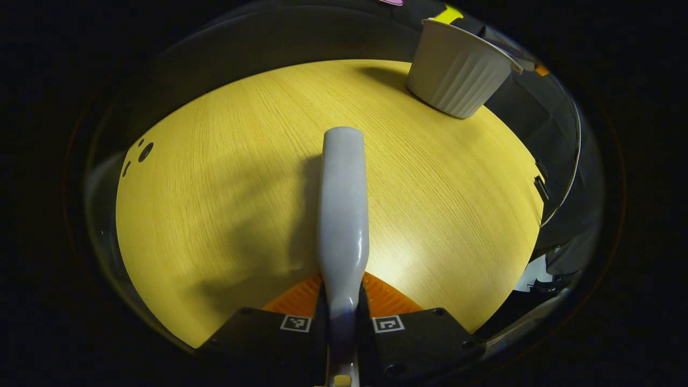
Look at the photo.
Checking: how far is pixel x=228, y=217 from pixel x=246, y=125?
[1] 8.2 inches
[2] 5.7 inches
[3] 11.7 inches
2
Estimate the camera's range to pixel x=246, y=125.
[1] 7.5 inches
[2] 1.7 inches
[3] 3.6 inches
1
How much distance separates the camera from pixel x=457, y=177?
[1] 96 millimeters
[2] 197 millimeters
2
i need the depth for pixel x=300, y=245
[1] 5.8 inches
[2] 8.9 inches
1
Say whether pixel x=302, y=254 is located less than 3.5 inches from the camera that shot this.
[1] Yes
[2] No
2
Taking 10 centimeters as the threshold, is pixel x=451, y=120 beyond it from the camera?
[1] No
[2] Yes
2
